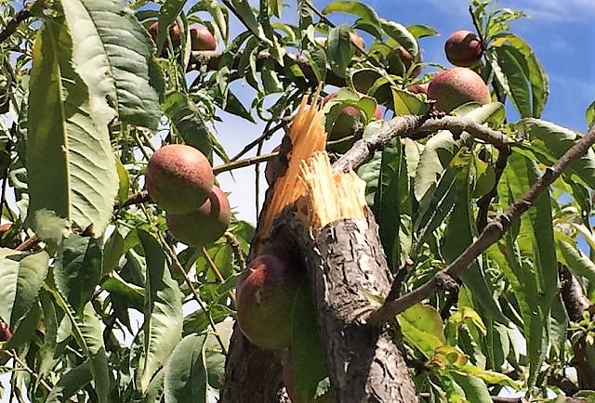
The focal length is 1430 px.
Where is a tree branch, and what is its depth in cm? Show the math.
Position in the image: (416, 133)
Endpoints: (333, 164), (513, 140)
Size in pixels = √((513 − 333)² + (164 − 140)²) = 182 px
True size ≈ 12.6 cm
Depth = focal length × true size / size in pixels = 1430 × 12.6 / 182 = 99.0 cm
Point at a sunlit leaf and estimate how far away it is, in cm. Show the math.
Position in the image: (66, 142)
Endpoints: (47, 21), (79, 227)
Size in pixels = √((79 − 47)² + (227 − 21)²) = 208 px
True size ≈ 11.7 cm
Depth = focal length × true size / size in pixels = 1430 × 11.7 / 208 = 80.4 cm
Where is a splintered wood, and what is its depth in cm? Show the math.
Position in the image: (314, 177)
Endpoints: (301, 101), (323, 226)
Size in pixels = √((323 − 301)² + (226 − 101)²) = 127 px
True size ≈ 8.2 cm
Depth = focal length × true size / size in pixels = 1430 × 8.2 / 127 = 92.3 cm
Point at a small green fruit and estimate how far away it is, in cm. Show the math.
Position in the image: (268, 300)
Endpoints: (263, 347), (272, 254)
Size in pixels = √((272 − 263)² + (347 − 254)²) = 93 px
True size ≈ 6.0 cm
Depth = focal length × true size / size in pixels = 1430 × 6.0 / 93 = 92.3 cm
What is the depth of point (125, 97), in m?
0.78
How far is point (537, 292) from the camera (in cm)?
101.4
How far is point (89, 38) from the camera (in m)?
0.79
